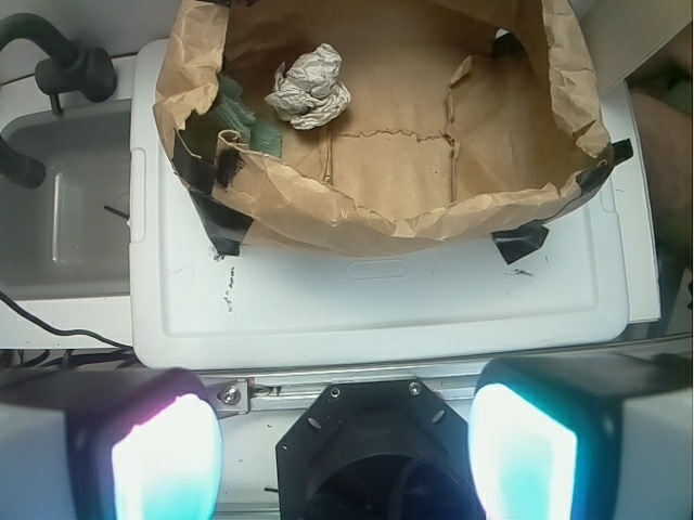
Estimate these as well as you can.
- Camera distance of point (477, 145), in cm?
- 29.2 centimetres
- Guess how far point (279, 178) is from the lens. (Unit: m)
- 0.164 metres
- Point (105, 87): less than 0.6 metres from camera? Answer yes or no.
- yes
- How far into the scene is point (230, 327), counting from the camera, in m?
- 0.285 metres
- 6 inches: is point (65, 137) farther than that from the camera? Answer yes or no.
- yes
